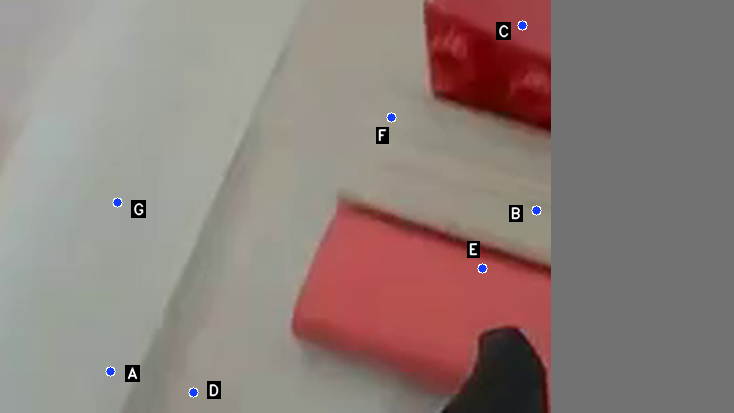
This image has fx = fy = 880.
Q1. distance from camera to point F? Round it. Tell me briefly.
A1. From the viewpoint of this photo, point F is 17 centimeters away.

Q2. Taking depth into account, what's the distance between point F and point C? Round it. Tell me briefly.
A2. Point C lies at a distance from point F of about 3 centimeters.

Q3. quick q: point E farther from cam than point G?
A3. No.

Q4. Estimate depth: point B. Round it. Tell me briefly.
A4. The distance from the camera to point B is 15 centimeters.

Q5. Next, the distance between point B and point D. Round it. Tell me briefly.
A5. The vector from point B to point D has a length of 7 centimeters.

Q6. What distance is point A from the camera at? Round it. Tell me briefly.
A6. Point A appears at a camera distance of 17 centimeters.

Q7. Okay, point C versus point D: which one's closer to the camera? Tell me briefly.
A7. Of point C and point D, the lower depth value goes to point C.

